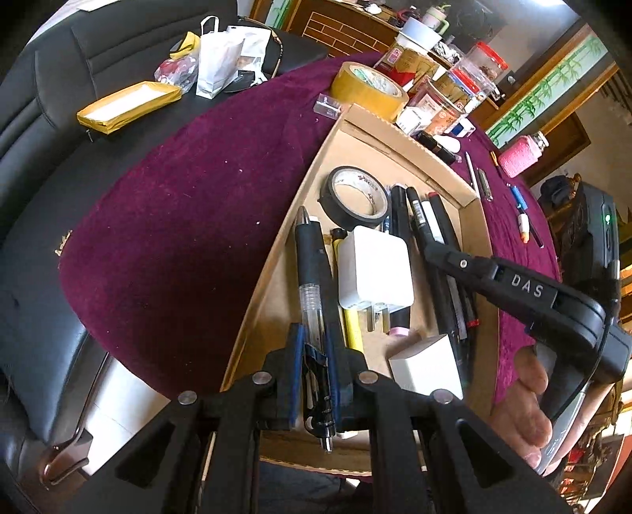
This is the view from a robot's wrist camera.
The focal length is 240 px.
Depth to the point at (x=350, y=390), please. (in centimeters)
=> roughly 7.4 cm
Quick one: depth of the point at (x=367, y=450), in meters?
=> roughly 0.129 m
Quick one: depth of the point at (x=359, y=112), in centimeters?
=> roughly 22.3 cm
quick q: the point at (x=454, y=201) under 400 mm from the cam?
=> yes
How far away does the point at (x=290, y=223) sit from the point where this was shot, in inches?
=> roughly 5.6 in
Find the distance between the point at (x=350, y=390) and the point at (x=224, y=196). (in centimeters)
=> roughly 15.1 cm
